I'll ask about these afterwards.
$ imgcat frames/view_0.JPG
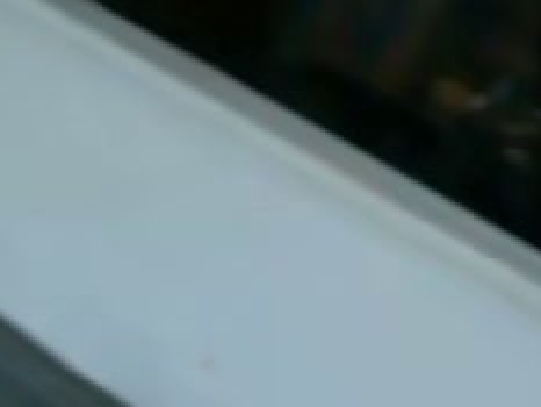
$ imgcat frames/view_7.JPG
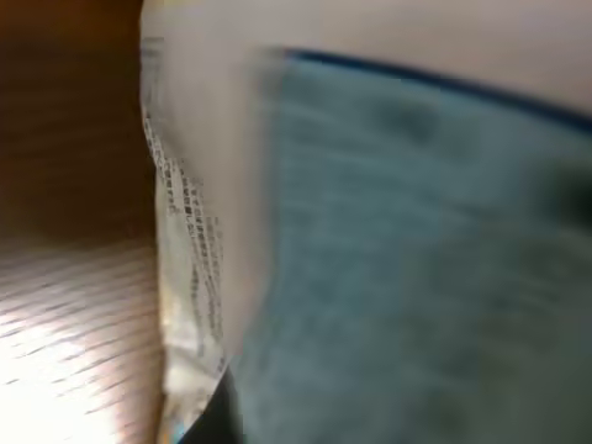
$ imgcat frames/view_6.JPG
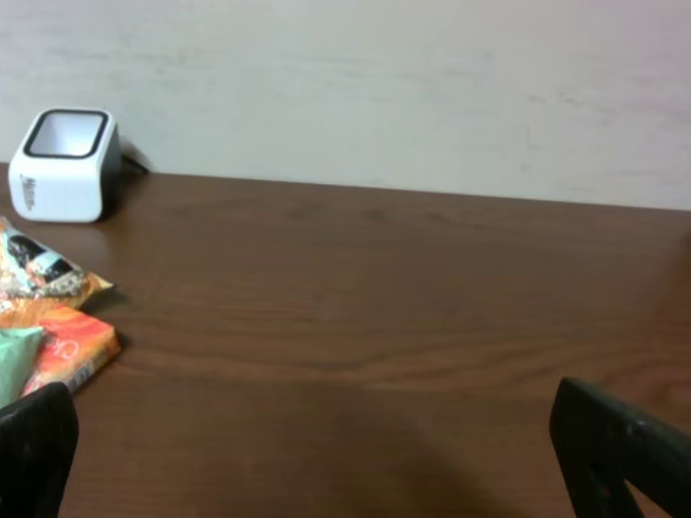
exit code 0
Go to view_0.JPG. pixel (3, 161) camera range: 65.3 centimetres.
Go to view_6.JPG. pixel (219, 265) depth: 41.9 centimetres.
